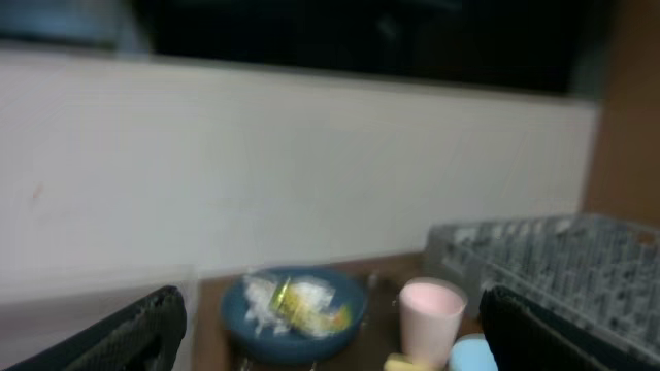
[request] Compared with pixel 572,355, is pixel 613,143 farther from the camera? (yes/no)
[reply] Yes.
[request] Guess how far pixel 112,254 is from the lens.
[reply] 556 mm.
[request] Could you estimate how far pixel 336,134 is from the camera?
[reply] 653 mm.
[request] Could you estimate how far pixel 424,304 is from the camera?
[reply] 441 mm.
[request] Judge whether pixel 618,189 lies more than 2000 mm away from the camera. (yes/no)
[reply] No.
